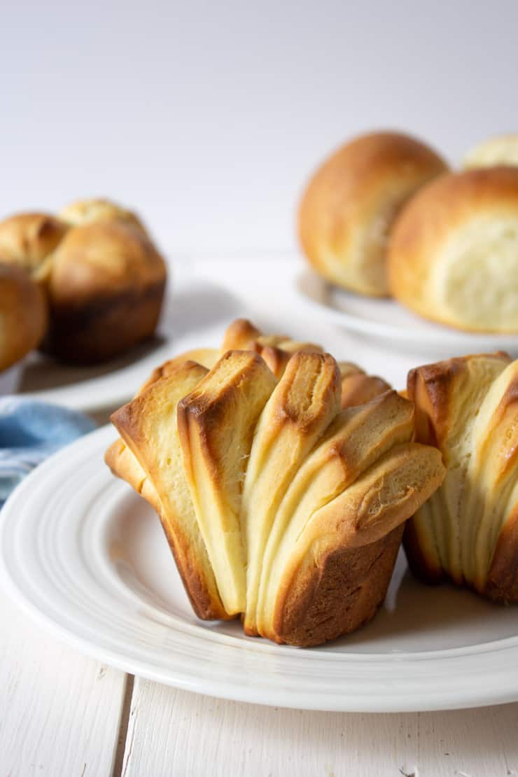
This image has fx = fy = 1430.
* **gripper opening for the layered bread roll at x=279, y=491:** 8.0cm
* **nearer to lens (the round bread roll at x=362, y=206 / the second white plate at x=130, y=371):** The second white plate
* **3D distance between the second white plate at x=130, y=371 and the round bread roll at x=362, y=206:** 15.2cm
